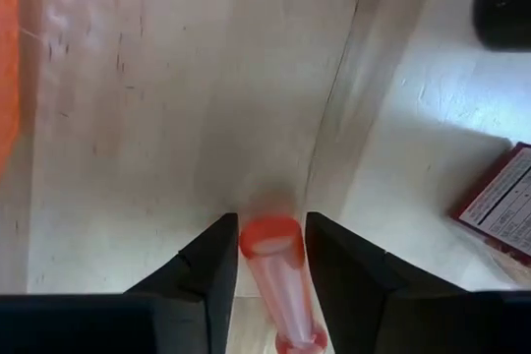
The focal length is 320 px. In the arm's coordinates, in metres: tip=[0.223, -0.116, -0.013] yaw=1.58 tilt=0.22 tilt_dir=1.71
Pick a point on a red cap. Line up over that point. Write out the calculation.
Red cap: at (254, 234)
Where the gripper would land: (277, 229)
Error right in the image ≈ -0.009 m
Error up in the image ≈ 0.001 m
Image right, in the arm's axes = (cos(yaw), sin(yaw)) = (cos(1.58), sin(1.58)) = (-0.009, 1.000)
Image up, in the arm's axes = (-sin(yaw), cos(yaw)) = (-1.000, -0.009)
Move = error right × image right + error up × image up = -0.009 × (-0.009, 1.000) + 0.001 × (-1.000, -0.009) = (-0.001, -0.009) m
Goal = tip + move = (0.223, -0.116) + (-0.001, -0.009) = (0.222, -0.125) m
Distance to move = √((-0.001)² + (-0.009)²) = 0.009 m
Lined up to begin with (within 0.02 m)? 0.009 < 0.02, so yes
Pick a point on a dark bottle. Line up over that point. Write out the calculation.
Dark bottle: at (519, 23)
Where the gripper would land: (277, 229)
Error right in the image ≈ 0.065 m
Error up in the image ≈ 0.065 m
Image right, in the arm's axes = (cos(yaw), sin(yaw)) = (cos(1.58), sin(1.58)) = (-0.009, 1.000)
Image up, in the arm's axes = (-sin(yaw), cos(yaw)) = (-1.000, -0.009)
Move = error right × image right + error up × image up = 0.065 × (-0.009, 1.000) + 0.065 × (-1.000, -0.009) = (-0.066, 0.064) m
Goal = tip + move = (0.223, -0.116) + (-0.066, 0.064) = (0.157, -0.052) m
Distance to move = √((-0.066)² + 0.064²) = 0.092 m
Lined up to begin with (within 0.02 m)? 0.092 ≥ 0.02, so no
